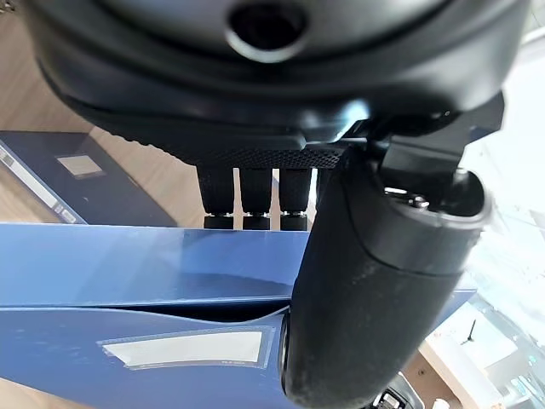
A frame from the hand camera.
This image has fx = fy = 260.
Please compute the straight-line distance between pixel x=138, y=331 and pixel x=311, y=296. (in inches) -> 3.2 inches
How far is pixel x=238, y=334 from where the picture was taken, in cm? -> 11.7 centimetres
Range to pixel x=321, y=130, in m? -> 0.063 metres
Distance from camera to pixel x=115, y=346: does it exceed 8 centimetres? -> yep
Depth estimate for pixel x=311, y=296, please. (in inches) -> 3.5 inches
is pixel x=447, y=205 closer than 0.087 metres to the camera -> yep
